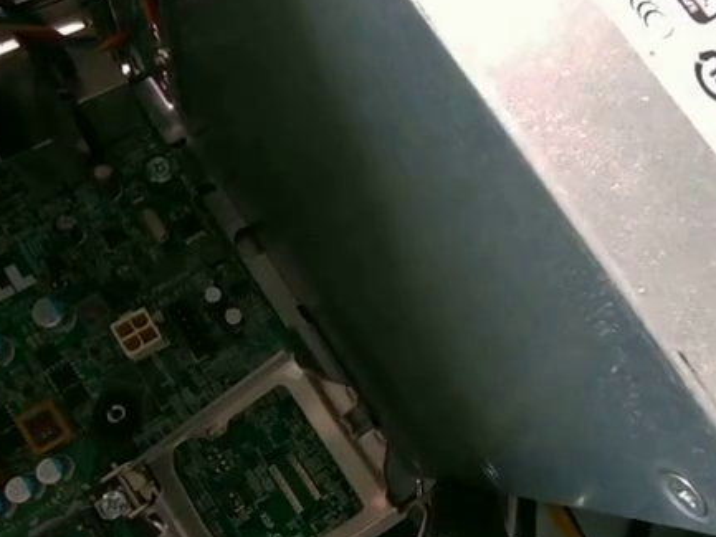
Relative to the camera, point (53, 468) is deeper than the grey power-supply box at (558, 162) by 4.3 inches.
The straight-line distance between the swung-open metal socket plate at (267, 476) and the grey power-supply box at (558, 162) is 5.9 inches.
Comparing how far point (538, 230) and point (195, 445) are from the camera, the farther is point (195, 445).
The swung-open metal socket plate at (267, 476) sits 7.4 inches from the camera.
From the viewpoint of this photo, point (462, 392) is 4.7 inches away.
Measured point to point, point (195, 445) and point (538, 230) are 5.7 inches apart.
